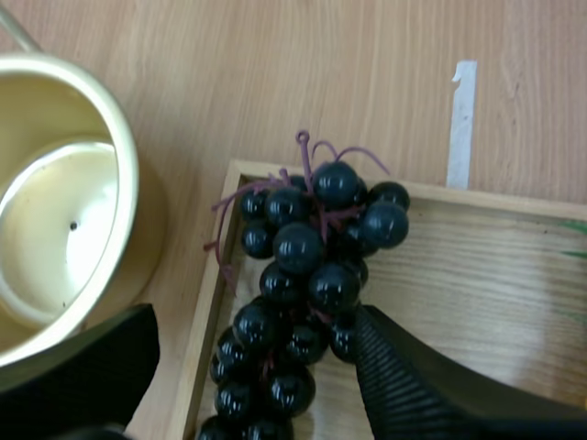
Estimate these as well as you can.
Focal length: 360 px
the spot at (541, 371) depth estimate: 0.173 meters
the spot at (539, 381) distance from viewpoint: 0.172 meters
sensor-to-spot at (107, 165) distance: 0.237 meters
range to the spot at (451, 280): 0.187 meters
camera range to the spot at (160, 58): 0.256 meters
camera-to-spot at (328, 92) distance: 0.230 meters
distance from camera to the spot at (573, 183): 0.196 meters
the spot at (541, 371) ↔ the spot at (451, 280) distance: 0.059 meters
